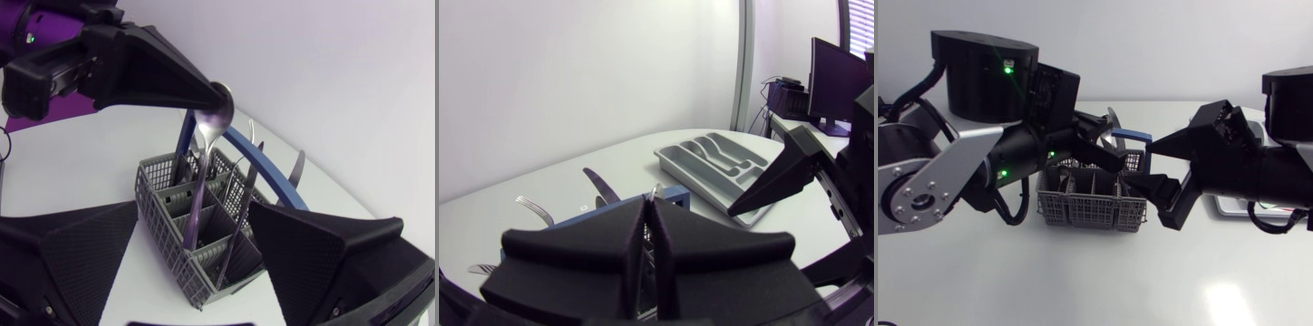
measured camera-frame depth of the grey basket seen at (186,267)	21.5 cm
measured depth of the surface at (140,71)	10.5 cm
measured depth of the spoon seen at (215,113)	13.6 cm
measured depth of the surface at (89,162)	41.4 cm
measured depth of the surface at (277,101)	74.8 cm
